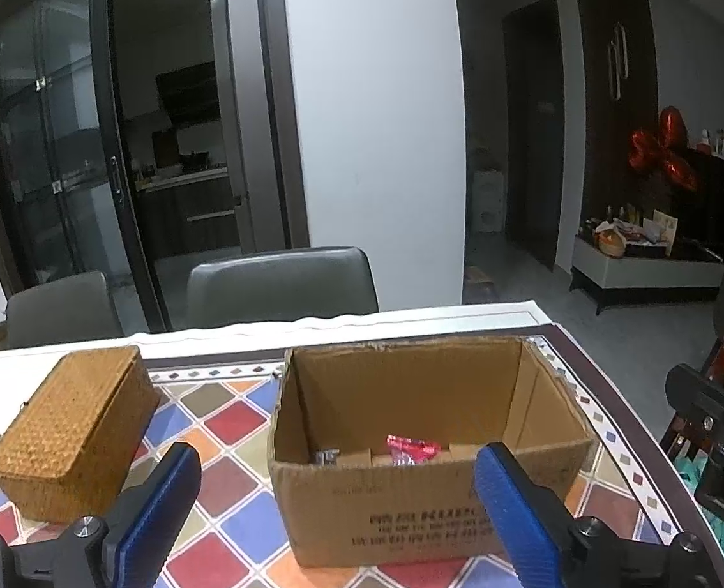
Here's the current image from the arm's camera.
<question>Is the point at 244,71 farther from the camera than the point at 193,312, or is it the other way around?</question>
<answer>point at 244,71</answer>
<question>I need the actual distance from the point at 193,312 to the point at 550,43, not the on-screen one. Measure in millimetres. Number only.</question>
<answer>2954</answer>
<question>What's the range from the camera to the point at 550,43 (millimetres)? Number only.</question>
<answer>2201</answer>
<question>Under 400 millimeters from the camera, the point at 341,467?</question>
<answer>yes</answer>
<question>depth from camera for the point at 297,46
Measure in millimetres. Number only.</question>
<answer>1142</answer>
